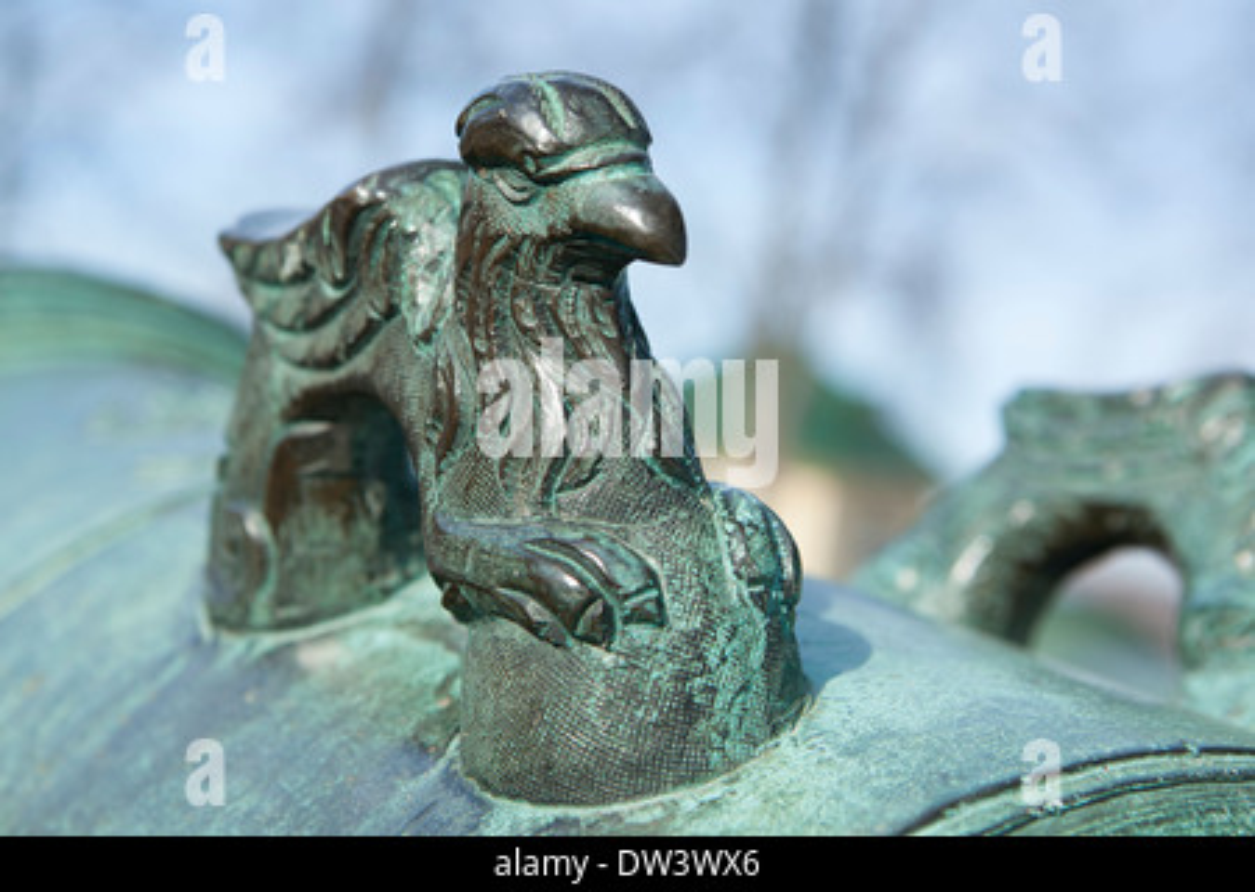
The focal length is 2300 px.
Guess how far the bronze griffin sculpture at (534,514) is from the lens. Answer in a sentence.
Seen from the camera, the bronze griffin sculpture at (534,514) lies at a depth of 81.6 cm.
